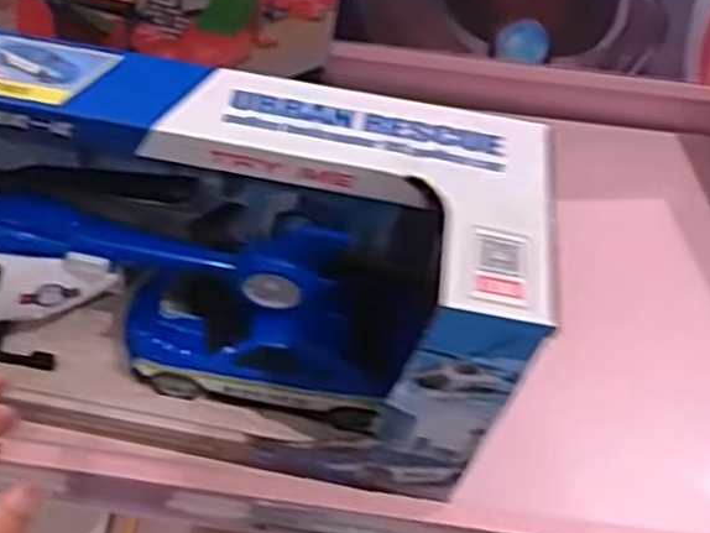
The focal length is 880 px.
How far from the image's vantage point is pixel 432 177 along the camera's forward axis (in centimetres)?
38.6

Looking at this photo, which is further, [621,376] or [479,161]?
[621,376]

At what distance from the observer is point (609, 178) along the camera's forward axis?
0.679m

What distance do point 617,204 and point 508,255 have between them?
29.8cm

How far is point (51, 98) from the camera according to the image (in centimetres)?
37.9

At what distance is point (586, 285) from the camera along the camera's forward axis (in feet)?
1.989

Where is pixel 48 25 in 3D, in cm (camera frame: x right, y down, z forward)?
(-19.1, -15.1, 52.4)

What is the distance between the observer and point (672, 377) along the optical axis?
0.582 m

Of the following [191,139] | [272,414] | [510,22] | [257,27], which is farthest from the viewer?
[510,22]

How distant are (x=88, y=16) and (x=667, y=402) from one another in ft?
1.400

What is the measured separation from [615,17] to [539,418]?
0.273 m

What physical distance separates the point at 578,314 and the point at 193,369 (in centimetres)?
26.1

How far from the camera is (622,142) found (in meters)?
0.705

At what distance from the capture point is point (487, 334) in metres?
0.373

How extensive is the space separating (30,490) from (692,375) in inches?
15.91

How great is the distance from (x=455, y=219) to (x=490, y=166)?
37 mm

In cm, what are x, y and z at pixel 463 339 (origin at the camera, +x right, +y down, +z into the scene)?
(4.3, 2.9, 37.4)

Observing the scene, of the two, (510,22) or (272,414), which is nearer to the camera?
(272,414)

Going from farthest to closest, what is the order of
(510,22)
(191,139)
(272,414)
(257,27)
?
(510,22)
(257,27)
(272,414)
(191,139)

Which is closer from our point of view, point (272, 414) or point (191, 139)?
point (191, 139)

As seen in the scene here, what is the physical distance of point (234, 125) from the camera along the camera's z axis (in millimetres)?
389

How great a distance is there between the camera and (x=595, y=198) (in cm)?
64.4

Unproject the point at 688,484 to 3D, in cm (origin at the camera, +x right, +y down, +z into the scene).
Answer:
(18.8, 12.2, 54.6)
